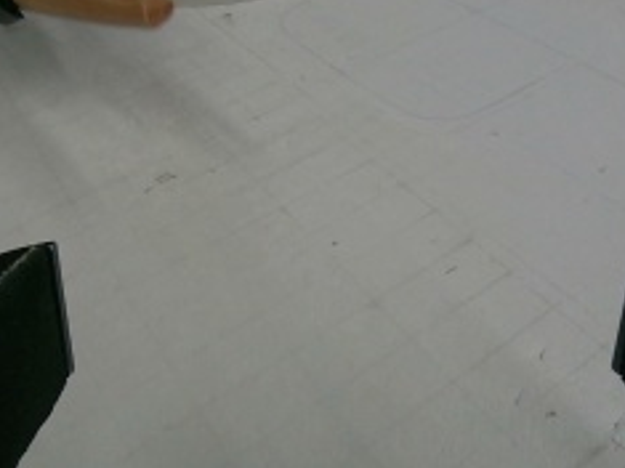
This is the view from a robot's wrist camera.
The depth of pixel column 517, row 102 minus the depth of pixel column 261, row 384 comes out to 3.8 in.
The depth of pixel column 605, row 107 minus the depth of pixel column 347, row 288 comes out to 2.6 in.
The depth of pixel column 432, row 19 minus the depth of pixel column 400, row 120 comes out to 2.5 in.
In the real scene, pixel column 347, row 288 and pixel column 232, row 437 are separated by 2.6 in, point to point.
Looking through the camera, pixel column 232, row 437 is about 6.9 in away.
The straight-line distance between pixel column 261, row 384 and pixel column 517, row 102 is 7.3 in.
